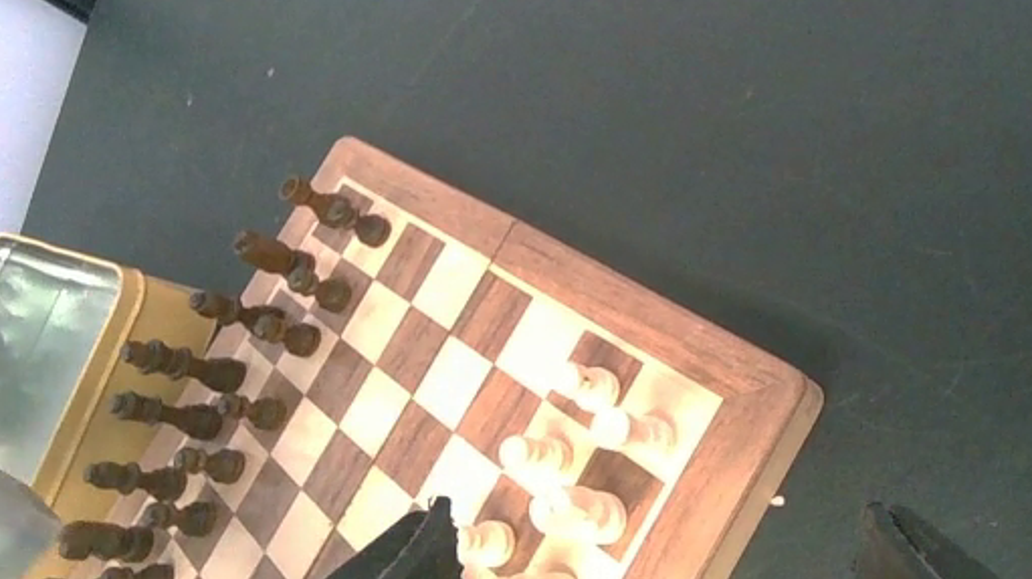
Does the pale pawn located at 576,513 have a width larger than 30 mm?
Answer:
No
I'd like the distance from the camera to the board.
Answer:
Approx. 329 mm
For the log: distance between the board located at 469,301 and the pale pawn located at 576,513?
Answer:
Approx. 119 mm
